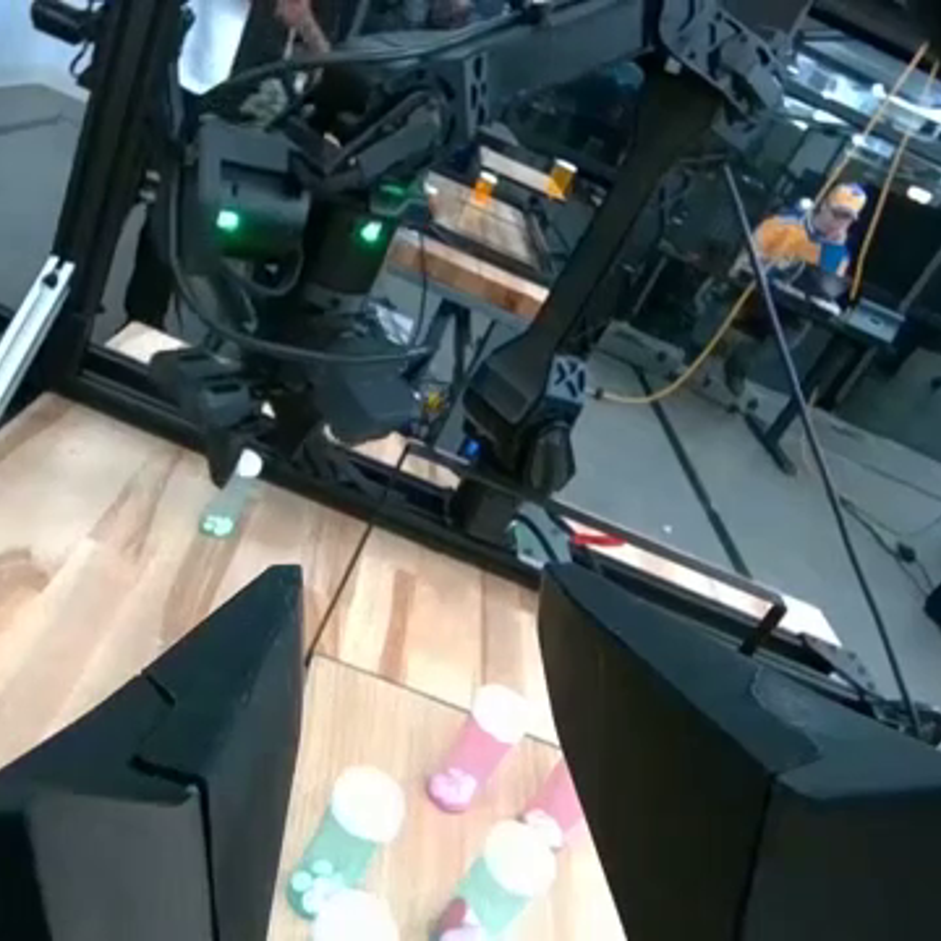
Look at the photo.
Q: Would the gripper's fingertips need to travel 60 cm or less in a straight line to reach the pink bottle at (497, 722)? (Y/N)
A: Y.
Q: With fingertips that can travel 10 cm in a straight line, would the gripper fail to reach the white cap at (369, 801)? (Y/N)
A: Y.
